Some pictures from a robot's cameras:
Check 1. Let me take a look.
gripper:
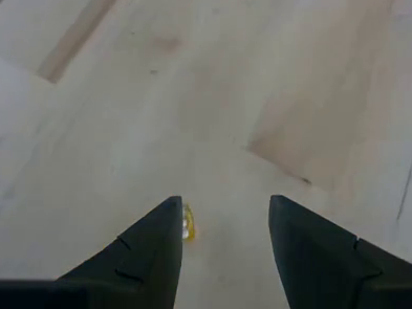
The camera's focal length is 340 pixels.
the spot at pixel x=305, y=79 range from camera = 0.17 m
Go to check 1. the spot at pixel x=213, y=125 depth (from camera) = 0.15 m
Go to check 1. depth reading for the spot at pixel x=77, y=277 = 0.06 m
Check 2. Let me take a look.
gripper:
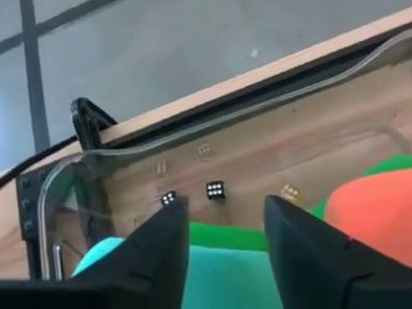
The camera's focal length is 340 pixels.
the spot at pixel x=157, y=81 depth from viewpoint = 1.32 m
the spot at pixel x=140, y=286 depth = 0.05 m
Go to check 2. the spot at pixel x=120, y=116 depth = 1.32 m
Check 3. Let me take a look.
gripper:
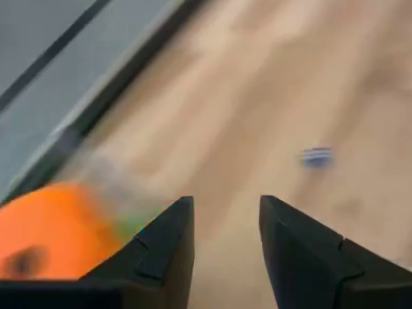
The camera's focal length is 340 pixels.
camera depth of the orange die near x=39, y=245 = 0.17 m
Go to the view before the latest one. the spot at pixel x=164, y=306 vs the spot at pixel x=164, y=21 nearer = The spot at pixel x=164, y=306
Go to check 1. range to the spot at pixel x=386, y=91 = 0.18 m
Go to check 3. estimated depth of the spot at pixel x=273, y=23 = 0.43 m
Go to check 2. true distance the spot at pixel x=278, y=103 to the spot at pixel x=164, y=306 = 0.25 m
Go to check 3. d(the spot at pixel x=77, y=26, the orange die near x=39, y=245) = 1.75 m
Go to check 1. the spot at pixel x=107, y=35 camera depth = 0.16 m
